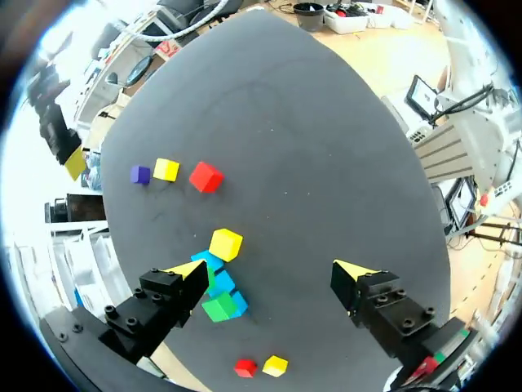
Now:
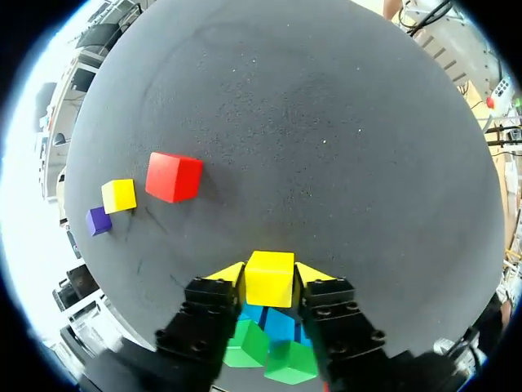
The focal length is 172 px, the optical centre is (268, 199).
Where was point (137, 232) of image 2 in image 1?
[167, 196]
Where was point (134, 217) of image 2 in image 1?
[170, 187]
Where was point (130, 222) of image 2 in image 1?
[165, 188]
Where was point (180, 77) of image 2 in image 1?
[230, 116]
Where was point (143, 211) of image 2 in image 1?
[178, 187]
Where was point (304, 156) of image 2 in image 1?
[275, 196]
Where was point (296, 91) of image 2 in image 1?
[287, 158]
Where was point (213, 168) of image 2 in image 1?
[228, 182]
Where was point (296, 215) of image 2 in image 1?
[259, 224]
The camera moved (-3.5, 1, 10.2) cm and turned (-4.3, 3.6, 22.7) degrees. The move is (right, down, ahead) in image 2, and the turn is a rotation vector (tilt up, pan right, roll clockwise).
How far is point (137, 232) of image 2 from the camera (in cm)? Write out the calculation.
In image 1: (167, 196)
Lens distortion: too large to triangulate
Depth ≈ 14.9 cm
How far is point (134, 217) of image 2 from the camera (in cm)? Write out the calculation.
In image 1: (170, 187)
Lens distortion: too large to triangulate
Depth ≈ 14.7 cm
